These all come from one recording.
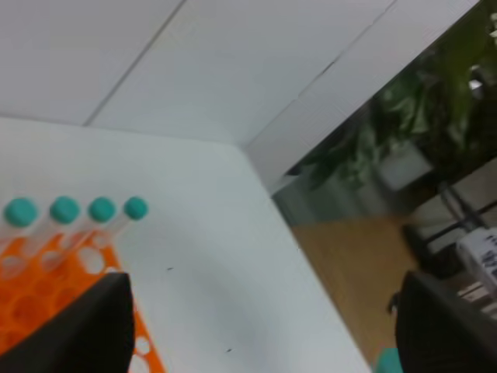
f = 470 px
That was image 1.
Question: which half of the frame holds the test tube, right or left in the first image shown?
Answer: left

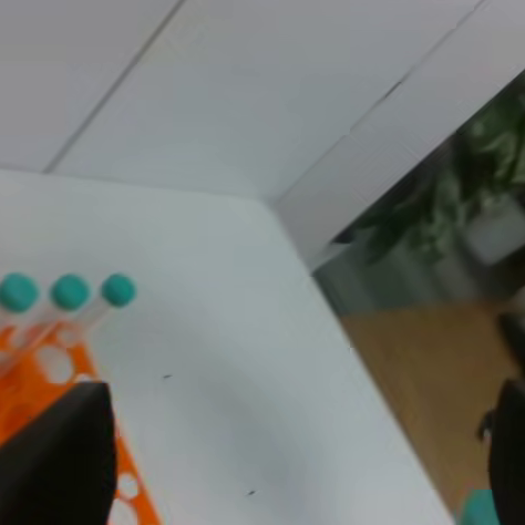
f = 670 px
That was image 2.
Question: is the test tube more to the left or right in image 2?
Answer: left

